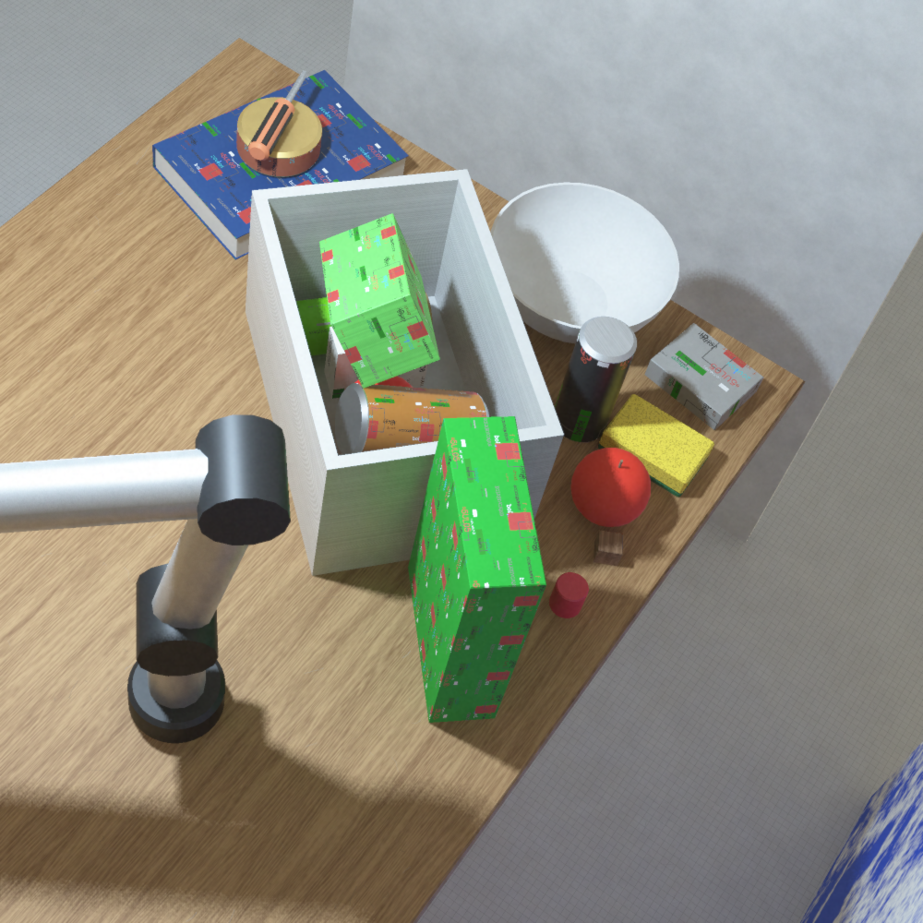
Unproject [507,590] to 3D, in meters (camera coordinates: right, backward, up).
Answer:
(0.033, -1.166, -0.094)

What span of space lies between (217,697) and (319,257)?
0.44 metres

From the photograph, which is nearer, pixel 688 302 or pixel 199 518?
pixel 199 518

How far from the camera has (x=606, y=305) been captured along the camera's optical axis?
162.7 cm

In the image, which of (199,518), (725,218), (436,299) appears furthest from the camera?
(725,218)

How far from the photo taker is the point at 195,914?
123.0cm

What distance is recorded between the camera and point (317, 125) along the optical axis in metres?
1.62

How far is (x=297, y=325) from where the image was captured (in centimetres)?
134.4

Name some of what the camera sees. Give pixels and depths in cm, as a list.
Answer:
- can (290, 146): 159.8 cm
- box (377, 301): 131.0 cm

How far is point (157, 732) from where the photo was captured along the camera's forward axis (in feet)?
4.22

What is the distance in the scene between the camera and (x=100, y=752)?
4.232 ft

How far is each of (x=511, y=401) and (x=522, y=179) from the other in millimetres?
691

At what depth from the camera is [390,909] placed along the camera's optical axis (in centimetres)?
125.4

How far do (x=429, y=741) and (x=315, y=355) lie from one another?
40.7 cm

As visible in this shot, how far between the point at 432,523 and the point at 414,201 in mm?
339

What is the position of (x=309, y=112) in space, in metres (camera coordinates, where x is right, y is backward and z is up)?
(-0.154, -1.628, 0.354)

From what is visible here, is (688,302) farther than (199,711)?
Yes

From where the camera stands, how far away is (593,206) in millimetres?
1634
